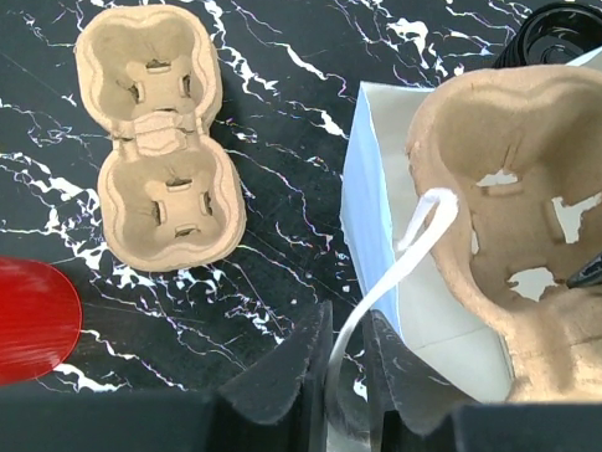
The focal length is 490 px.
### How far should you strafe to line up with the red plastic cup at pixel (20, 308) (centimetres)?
Probably 24 centimetres to the left.

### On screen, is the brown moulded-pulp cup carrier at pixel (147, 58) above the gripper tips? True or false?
True.

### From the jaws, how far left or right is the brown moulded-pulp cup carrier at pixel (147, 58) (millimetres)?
184 millimetres to the left or so.

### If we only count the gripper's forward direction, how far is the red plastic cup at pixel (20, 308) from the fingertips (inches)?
The red plastic cup at pixel (20, 308): 4 inches.

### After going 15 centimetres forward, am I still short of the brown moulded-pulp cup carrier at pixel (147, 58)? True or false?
true

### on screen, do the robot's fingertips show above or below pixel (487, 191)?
In the photo, the robot's fingertips are below pixel (487, 191).

